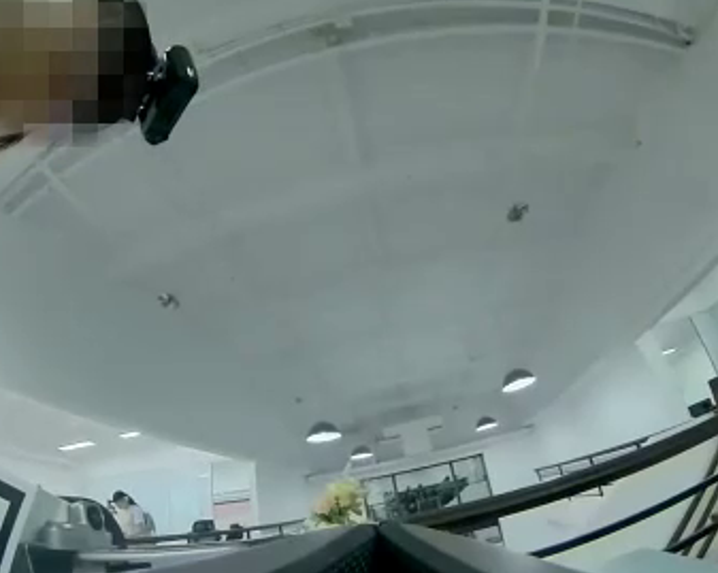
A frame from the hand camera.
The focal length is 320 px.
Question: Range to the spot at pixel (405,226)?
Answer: The spot at pixel (405,226) sits about 3258mm away.

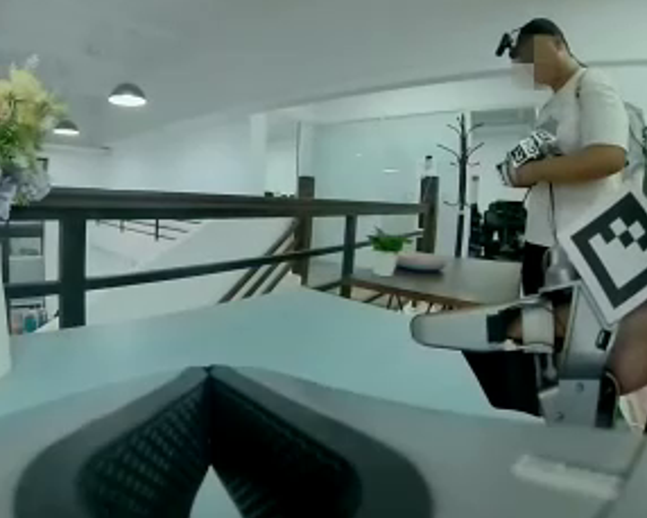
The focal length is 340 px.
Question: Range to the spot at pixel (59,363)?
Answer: The spot at pixel (59,363) sits about 406mm away.

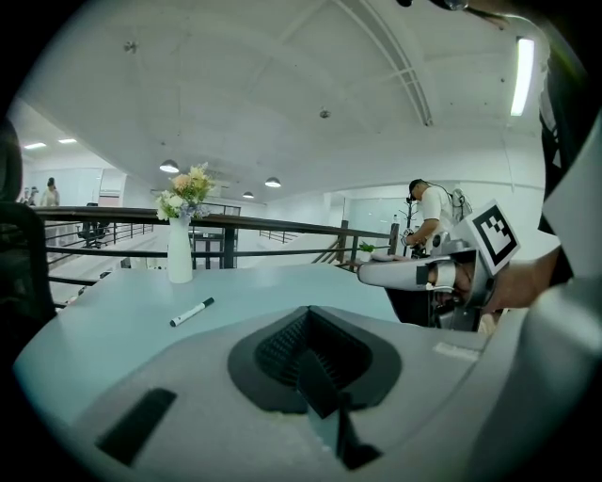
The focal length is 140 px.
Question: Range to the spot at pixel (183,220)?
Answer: The spot at pixel (183,220) sits about 412mm away.

